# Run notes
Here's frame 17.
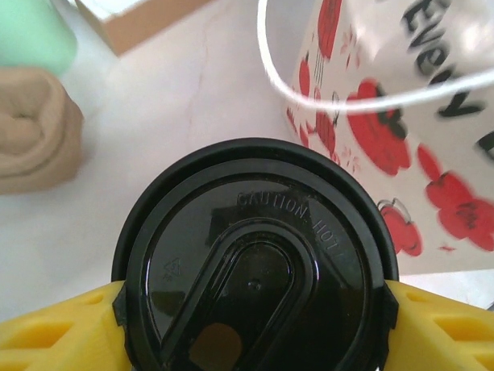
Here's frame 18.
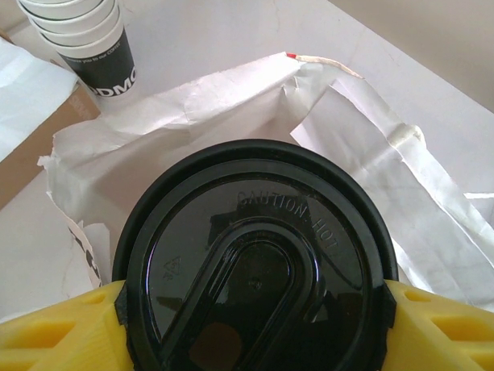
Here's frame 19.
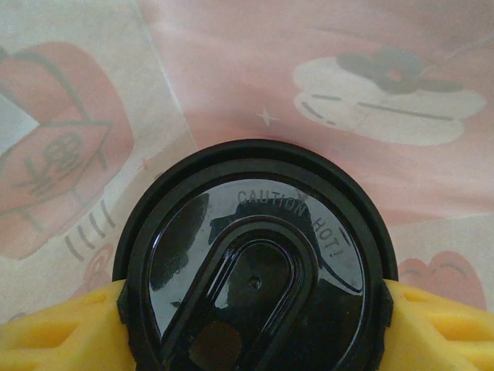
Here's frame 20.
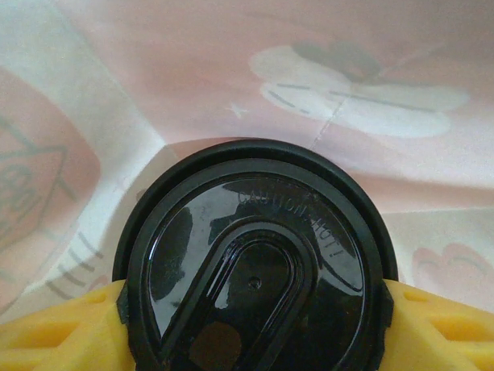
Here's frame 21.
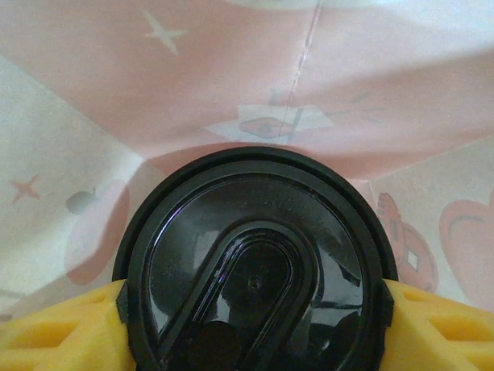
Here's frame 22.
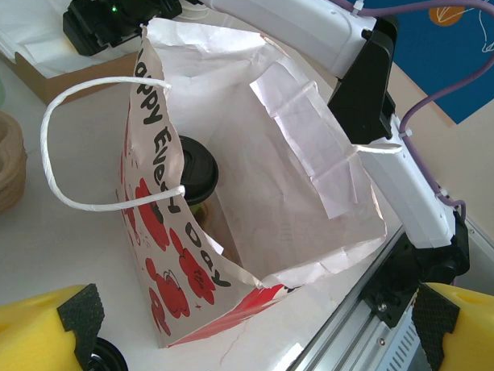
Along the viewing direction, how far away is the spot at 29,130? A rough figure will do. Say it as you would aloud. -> Forty-two centimetres
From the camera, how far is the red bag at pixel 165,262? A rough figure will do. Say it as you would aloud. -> Twenty-five centimetres
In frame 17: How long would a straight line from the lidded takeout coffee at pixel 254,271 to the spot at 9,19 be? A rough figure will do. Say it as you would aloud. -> Thirty-eight centimetres
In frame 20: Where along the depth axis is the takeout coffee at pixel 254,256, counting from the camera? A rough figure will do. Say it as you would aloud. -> Nine centimetres
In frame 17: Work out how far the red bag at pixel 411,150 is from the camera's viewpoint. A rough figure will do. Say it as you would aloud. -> Sixteen centimetres
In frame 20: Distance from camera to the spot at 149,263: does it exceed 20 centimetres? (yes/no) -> No
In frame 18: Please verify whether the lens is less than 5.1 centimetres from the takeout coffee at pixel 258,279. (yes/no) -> No
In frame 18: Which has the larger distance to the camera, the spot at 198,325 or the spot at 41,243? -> The spot at 41,243
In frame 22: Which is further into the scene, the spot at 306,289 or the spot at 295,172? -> The spot at 306,289
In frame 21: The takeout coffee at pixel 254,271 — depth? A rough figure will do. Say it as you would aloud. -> Nine centimetres
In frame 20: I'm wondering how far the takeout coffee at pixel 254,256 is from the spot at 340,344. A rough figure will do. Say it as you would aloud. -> Three centimetres
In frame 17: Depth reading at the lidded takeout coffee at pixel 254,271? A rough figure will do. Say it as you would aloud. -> Nine centimetres
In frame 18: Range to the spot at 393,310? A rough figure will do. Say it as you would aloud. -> Seven centimetres
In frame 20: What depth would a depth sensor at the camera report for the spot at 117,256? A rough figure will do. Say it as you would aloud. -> Nine centimetres
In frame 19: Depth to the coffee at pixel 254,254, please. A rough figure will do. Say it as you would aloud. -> Nine centimetres
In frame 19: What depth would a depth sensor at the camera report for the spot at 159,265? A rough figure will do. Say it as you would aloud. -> Nine centimetres
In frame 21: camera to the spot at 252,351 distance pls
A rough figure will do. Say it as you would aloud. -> Eight centimetres
